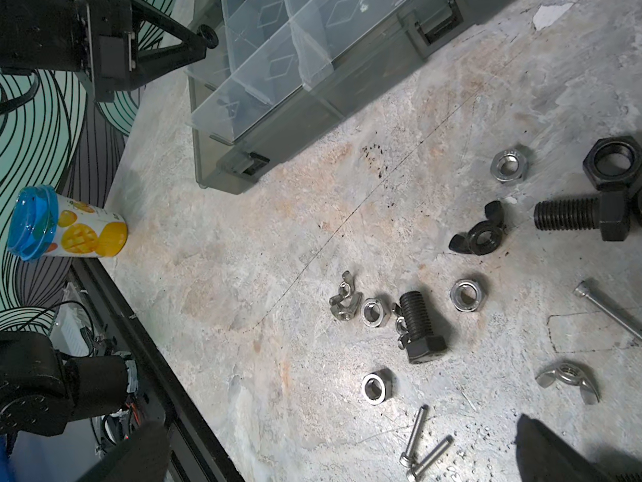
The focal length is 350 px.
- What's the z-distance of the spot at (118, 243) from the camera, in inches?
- Estimated at 20.9 in.
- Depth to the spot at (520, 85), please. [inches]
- I'd say 8.7 in.
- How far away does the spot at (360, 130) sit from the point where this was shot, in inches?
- Around 11.7 in.
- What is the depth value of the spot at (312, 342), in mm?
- Close to 291 mm.
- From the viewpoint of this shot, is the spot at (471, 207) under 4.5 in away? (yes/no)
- No.
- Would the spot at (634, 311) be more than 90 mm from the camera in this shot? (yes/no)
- Yes.
